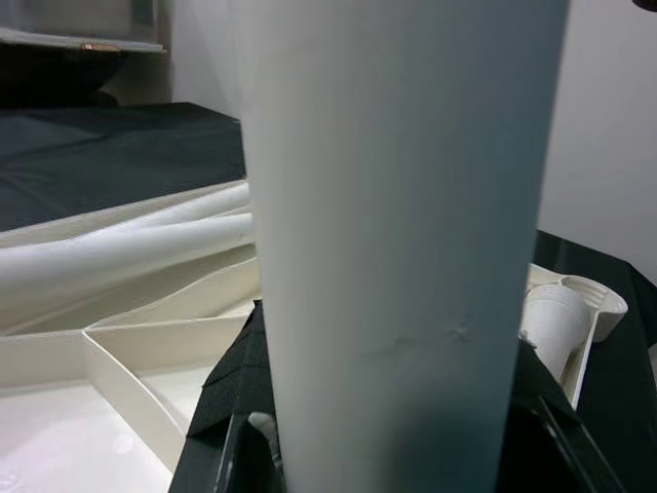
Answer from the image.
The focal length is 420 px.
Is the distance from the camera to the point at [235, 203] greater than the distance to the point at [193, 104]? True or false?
False.
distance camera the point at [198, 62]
Approximately 83.6cm.
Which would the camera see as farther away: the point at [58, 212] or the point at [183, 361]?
The point at [58, 212].
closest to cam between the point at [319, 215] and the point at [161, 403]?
The point at [319, 215].
